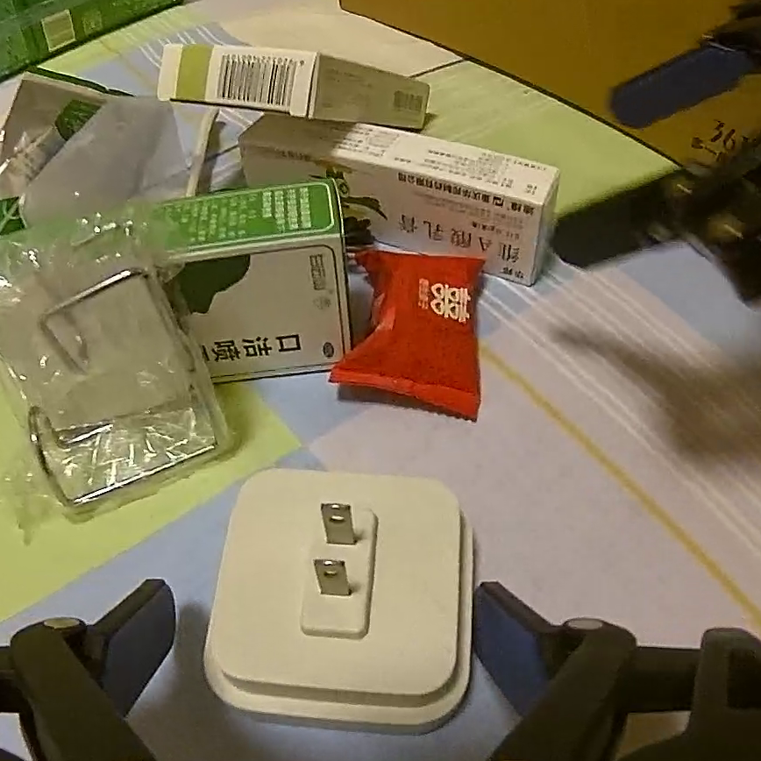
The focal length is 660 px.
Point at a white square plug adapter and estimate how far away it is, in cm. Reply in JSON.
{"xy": [342, 601], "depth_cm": 13.4}
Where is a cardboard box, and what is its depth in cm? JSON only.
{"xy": [302, 82], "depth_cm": 20.3}
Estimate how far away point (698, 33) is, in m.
0.22
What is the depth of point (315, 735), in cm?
15.3
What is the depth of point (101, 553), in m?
0.19
